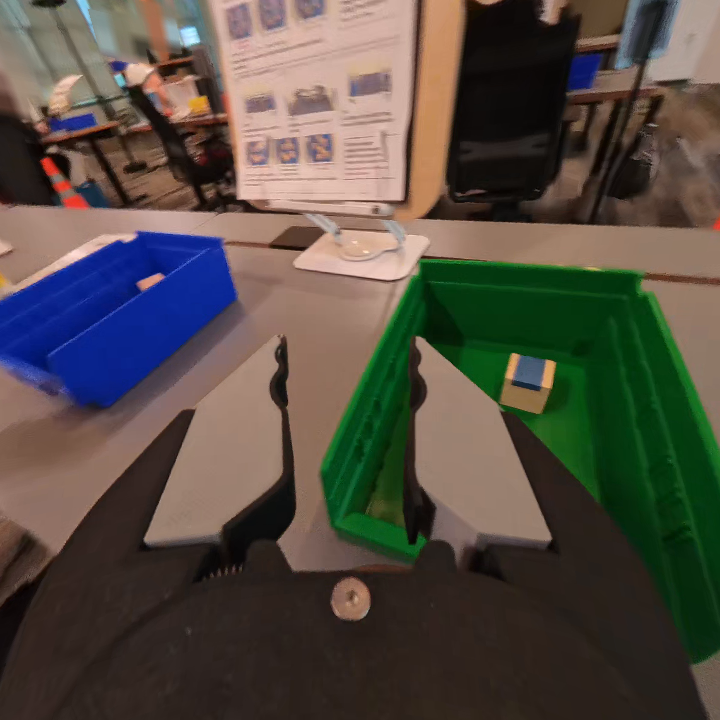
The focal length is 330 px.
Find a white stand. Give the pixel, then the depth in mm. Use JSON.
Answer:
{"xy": [360, 256], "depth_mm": 615}

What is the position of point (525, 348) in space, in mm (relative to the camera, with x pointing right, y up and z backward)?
(197, 13, -407)

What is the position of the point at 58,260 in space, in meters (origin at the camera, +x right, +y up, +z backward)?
(-0.757, 0.249, -0.820)

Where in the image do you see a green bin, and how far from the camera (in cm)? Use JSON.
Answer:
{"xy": [683, 488], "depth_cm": 20.1}

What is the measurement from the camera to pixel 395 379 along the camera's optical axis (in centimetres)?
32.8

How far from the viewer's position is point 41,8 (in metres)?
4.630

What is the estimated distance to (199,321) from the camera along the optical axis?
51.1cm

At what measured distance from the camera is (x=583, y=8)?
15.619ft

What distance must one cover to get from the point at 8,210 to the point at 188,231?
106.3 centimetres

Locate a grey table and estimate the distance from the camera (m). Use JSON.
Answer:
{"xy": [317, 316], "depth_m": 0.509}

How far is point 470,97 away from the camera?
5.130ft

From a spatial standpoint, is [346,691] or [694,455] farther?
[694,455]

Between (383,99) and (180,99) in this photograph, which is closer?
(383,99)

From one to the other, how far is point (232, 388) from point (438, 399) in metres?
0.061

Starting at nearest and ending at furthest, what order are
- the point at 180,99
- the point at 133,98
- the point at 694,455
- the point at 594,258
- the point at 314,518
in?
the point at 694,455 < the point at 314,518 < the point at 594,258 < the point at 133,98 < the point at 180,99

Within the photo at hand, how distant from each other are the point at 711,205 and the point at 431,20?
2914 mm

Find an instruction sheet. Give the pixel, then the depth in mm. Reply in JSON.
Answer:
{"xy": [317, 88], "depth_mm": 440}

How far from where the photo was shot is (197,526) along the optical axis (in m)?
0.061

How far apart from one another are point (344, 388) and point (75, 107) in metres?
6.612

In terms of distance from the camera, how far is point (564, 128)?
65.36 inches

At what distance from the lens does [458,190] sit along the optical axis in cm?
186.9
